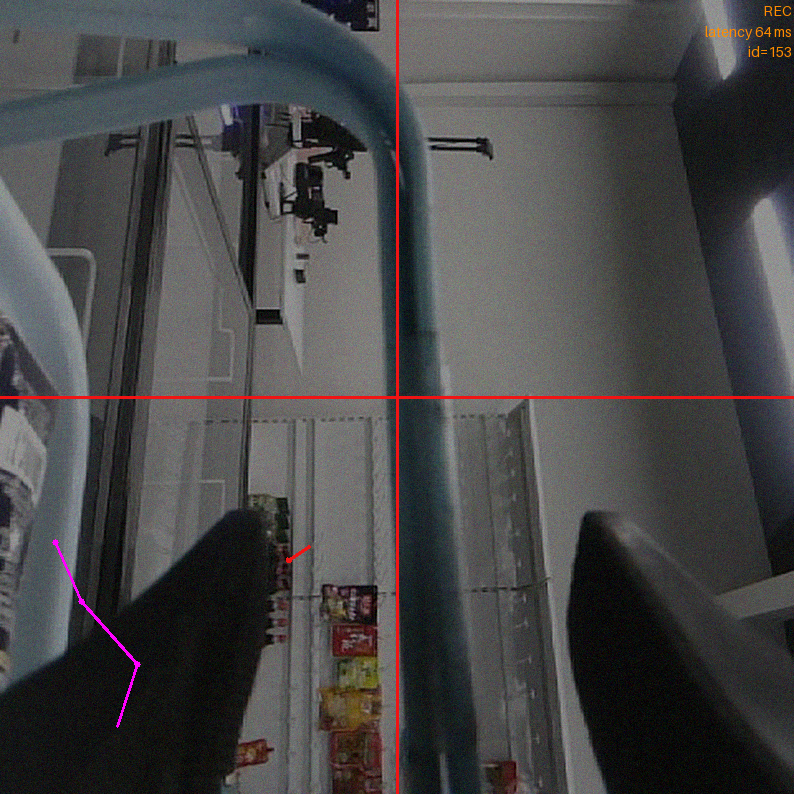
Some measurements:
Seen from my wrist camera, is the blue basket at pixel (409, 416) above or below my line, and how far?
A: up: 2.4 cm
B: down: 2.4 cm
A: up: 2.4 cm
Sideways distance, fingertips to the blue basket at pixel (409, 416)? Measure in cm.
left: 0.3 cm
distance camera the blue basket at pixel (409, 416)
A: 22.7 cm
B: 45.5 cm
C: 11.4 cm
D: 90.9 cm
C: 11.4 cm
